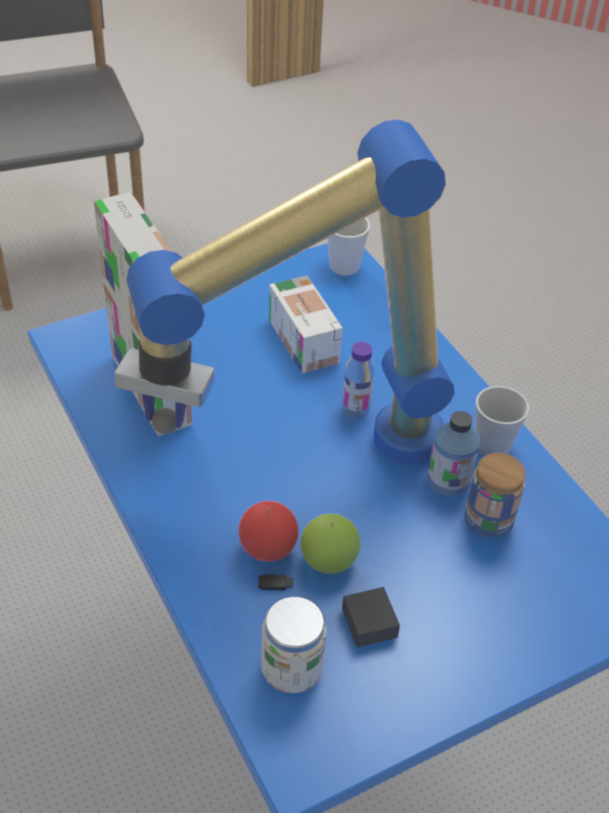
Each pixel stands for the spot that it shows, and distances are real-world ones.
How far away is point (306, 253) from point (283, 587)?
2.371 feet

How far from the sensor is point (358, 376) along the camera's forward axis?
1578 millimetres

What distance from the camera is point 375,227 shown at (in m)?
3.234

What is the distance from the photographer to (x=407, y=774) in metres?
2.028

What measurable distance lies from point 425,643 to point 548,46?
328.2 centimetres

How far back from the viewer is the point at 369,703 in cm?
130.5

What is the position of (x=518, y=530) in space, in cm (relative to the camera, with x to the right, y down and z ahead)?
(29.9, 17.3, 150.0)

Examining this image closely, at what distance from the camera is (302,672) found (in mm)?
1272

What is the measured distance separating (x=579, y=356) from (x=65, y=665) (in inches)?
60.96

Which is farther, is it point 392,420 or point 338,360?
point 338,360

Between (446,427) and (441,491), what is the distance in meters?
0.105

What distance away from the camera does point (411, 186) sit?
122.1 cm

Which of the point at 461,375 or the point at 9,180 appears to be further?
the point at 9,180

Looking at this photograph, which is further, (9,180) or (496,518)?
(9,180)

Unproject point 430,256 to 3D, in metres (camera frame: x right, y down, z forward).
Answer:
(0.158, -0.188, 1.341)

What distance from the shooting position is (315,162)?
11.376ft

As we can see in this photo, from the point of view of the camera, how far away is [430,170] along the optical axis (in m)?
1.212
